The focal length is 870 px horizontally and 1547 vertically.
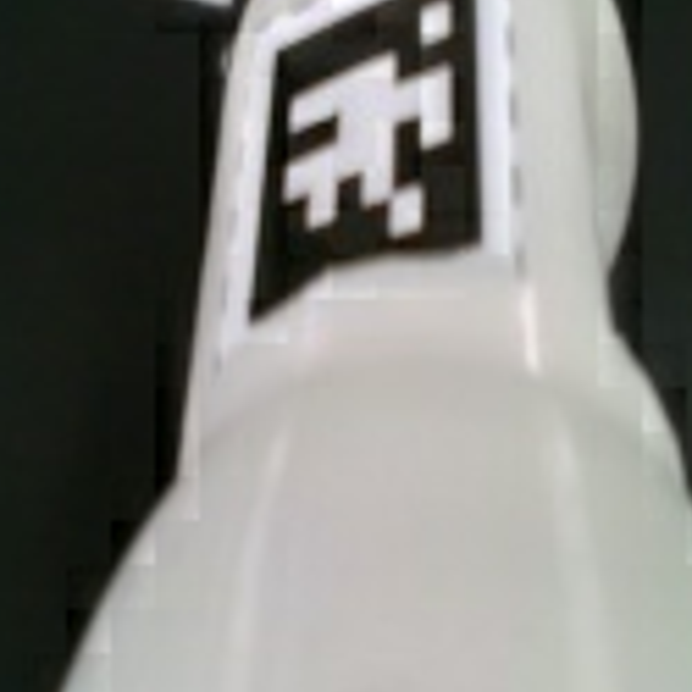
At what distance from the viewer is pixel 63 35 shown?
0.642 ft

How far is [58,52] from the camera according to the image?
0.194 m

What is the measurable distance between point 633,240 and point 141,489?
0.108 metres

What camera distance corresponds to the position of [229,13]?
0.659 ft

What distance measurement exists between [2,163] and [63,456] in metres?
0.043

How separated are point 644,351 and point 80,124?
0.123 m

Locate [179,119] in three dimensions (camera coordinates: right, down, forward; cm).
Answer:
(-3.6, -2.8, 19.2)

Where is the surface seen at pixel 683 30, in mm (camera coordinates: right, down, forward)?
(80, -42, 209)

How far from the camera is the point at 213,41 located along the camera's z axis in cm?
19.8

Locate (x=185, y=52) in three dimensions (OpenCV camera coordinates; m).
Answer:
(-0.036, -0.037, 0.197)

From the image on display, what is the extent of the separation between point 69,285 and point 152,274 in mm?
17

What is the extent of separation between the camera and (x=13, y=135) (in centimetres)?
18.7

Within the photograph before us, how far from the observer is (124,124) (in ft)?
0.623

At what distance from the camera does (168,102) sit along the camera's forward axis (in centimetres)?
19.3

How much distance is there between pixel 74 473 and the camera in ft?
0.544

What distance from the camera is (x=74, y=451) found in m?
0.167
